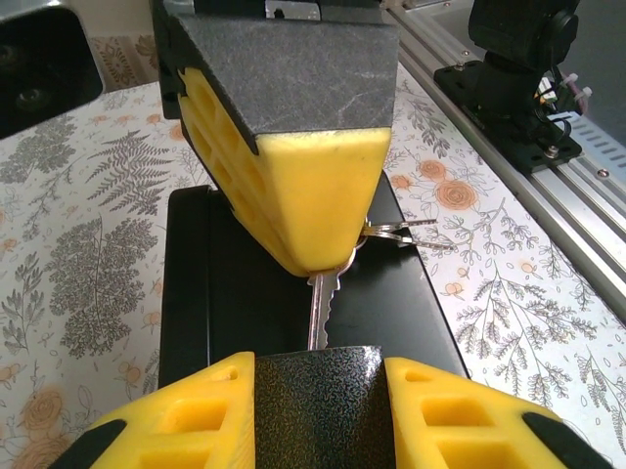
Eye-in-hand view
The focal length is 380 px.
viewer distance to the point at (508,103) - 16.1 inches
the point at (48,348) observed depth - 12.3 inches
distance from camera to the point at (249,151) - 3.6 inches
